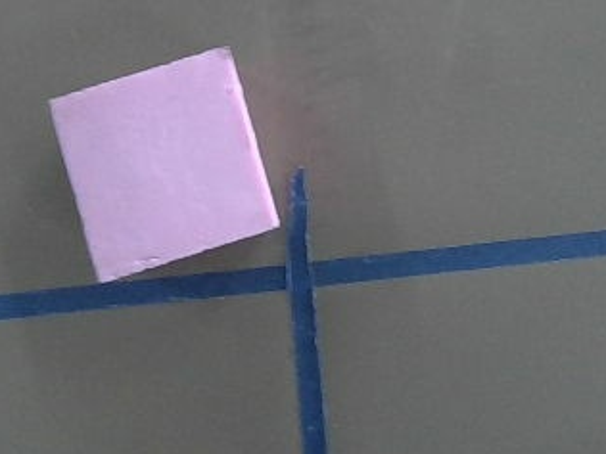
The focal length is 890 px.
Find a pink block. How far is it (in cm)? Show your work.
Position in the image: (163, 165)
Edges: (137, 74), (190, 254)
Size in the image = sqrt((190 - 137)^2 + (254 - 74)^2) = 188 px
True size: about 5.9 cm
Depth = focal length * true size / size in the image = 890 * 5.9 / 188 = 27.9 cm
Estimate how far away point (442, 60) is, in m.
0.341
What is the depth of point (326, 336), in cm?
33.5
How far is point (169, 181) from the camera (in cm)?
28.0
